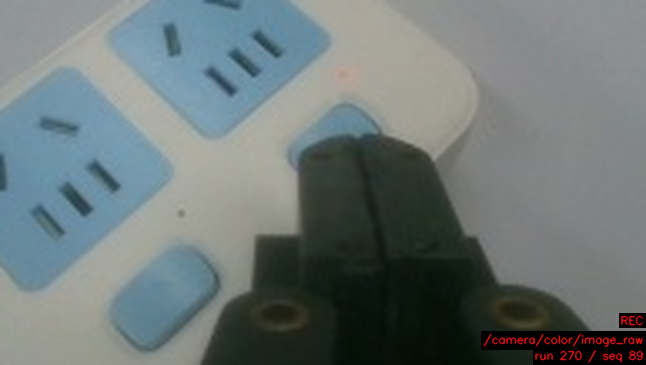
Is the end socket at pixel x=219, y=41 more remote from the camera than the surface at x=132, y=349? Yep.
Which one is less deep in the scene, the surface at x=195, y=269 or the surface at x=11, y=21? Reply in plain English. Comparing how far the surface at x=195, y=269 and the surface at x=11, y=21 are from the camera, the nearer is the surface at x=195, y=269.
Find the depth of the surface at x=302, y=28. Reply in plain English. The depth at the surface at x=302, y=28 is 0.149 m.
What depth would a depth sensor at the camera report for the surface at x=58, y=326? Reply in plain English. The surface at x=58, y=326 lies at roughly 0.122 m from the camera.
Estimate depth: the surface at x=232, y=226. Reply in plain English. Relative to the camera, the surface at x=232, y=226 sits at a depth of 0.131 m.
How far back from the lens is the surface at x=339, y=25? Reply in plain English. Looking through the camera, the surface at x=339, y=25 is about 0.150 m away.
